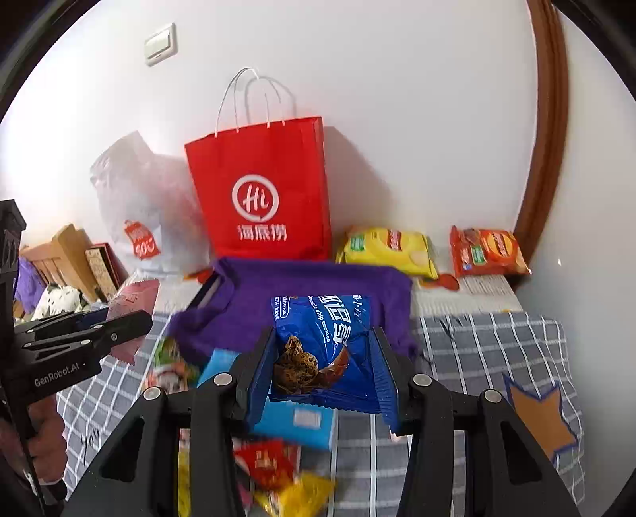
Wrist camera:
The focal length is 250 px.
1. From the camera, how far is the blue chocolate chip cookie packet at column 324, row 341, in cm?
The blue chocolate chip cookie packet at column 324, row 341 sits about 11.0 centimetres away.
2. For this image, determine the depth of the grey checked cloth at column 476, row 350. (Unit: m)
Close to 0.295 metres.
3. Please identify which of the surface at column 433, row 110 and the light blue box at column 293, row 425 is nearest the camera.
The light blue box at column 293, row 425 is closest.
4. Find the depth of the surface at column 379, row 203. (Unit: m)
Depth: 0.481 metres.
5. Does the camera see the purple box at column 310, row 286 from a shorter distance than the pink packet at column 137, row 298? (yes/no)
no
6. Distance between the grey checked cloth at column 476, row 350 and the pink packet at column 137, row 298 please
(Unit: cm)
Estimated: 41.0 centimetres.
